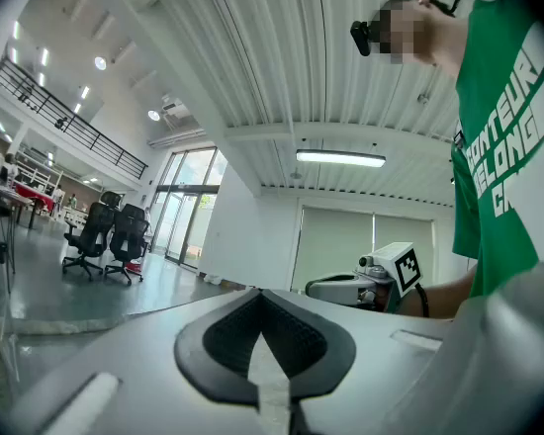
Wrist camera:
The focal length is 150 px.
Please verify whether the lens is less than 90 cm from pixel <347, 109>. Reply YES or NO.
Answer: NO
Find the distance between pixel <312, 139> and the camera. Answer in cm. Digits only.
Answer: 198
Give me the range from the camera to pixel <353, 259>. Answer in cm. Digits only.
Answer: 309
